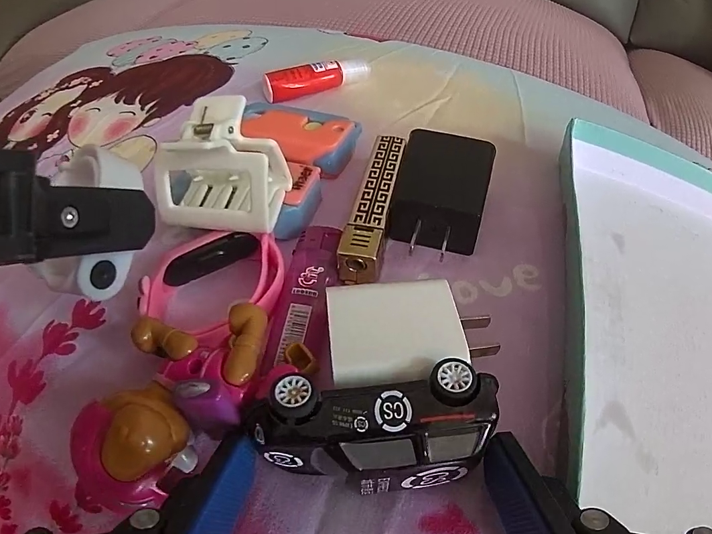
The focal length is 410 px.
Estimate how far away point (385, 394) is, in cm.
10.7
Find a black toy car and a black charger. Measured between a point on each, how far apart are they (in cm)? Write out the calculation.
Black toy car: at (417, 433), depth ≈ 10.2 cm
Black charger: at (443, 179), depth ≈ 16.3 cm
Offset in the image plane ≈ 9.1 cm
Depth offset = 16.3 - 10.2 = 6.1 cm
Straight-line distance = √(offset in the image plane² + depth offset²) = √(9.1² + 6.1²) = 11.0 cm
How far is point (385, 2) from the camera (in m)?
0.40
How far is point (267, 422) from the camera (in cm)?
10.6
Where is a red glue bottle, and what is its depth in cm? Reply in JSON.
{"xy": [294, 82], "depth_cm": 23.3}
